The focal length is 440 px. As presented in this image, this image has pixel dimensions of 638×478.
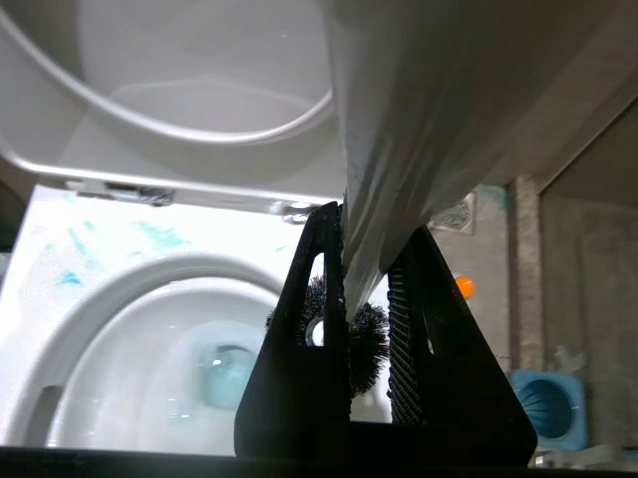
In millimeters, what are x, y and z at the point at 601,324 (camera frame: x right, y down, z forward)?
(531, 160, 807)

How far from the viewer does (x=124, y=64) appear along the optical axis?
0.306 metres

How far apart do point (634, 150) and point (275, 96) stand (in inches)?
26.79

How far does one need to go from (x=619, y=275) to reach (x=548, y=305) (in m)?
0.174

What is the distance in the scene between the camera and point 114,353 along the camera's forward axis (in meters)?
0.473

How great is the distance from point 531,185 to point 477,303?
0.275m

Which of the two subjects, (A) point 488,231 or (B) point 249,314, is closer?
(B) point 249,314

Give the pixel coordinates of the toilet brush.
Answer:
(380, 132)

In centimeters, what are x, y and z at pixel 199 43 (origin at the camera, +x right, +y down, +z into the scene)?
(-8.0, -13.1, 29.2)

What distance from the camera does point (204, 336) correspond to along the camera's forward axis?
54.5 centimetres

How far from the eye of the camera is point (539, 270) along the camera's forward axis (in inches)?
32.66

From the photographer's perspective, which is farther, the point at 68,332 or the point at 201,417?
the point at 201,417

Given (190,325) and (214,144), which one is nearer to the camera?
(214,144)

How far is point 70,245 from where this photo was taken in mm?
424

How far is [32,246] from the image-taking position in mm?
423

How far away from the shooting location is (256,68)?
11.93 inches

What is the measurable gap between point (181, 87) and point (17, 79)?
4.61 inches

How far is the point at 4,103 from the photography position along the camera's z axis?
0.336 metres
